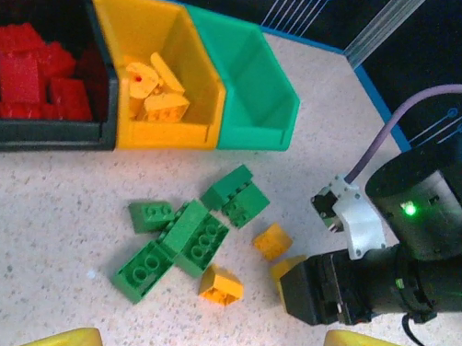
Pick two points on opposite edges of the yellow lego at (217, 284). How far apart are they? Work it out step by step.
Actual size ≈ 4.1 cm
Edges: (202, 278), (242, 295)
Apparent size = √((242 − 202)² + (295 − 278)²) = 43 px
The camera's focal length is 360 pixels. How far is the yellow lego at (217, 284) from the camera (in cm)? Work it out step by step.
Depth = focal length × actual size / apparent size = 360 × 4.1 / 43 = 34.3 cm
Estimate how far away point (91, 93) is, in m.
0.36
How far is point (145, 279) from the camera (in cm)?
31.0
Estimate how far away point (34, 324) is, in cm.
27.3
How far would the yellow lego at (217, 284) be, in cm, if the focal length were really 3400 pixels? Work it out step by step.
Depth = focal length × actual size / apparent size = 3400 × 4.1 / 43 = 324.2 cm
